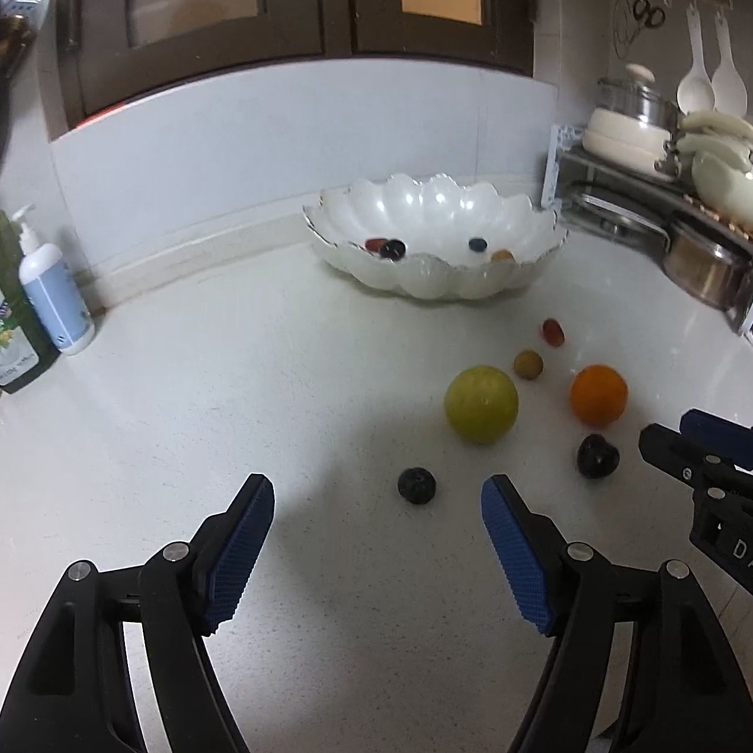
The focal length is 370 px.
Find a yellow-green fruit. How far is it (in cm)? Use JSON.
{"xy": [481, 401], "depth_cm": 20.9}
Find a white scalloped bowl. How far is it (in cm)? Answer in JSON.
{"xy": [435, 216], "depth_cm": 45.9}
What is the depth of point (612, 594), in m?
0.056
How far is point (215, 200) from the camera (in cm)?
38.7
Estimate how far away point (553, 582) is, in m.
0.065
